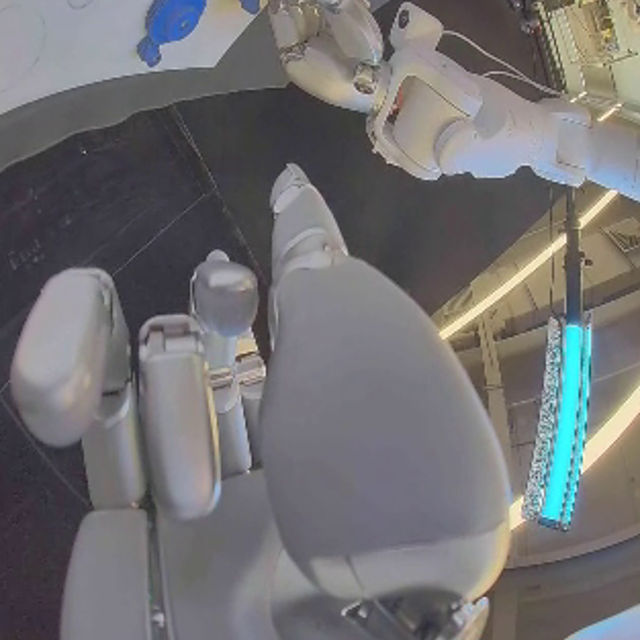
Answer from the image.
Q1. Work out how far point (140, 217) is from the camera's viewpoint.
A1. About 65.6 centimeters

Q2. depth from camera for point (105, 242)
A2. About 60.9 centimeters

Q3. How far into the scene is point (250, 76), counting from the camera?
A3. About 47.3 centimeters

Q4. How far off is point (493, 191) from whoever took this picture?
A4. About 117.5 centimeters

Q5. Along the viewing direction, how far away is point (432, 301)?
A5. About 140.3 centimeters

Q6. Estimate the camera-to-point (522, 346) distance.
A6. About 267.7 centimeters

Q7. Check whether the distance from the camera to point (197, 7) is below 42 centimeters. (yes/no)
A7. Yes

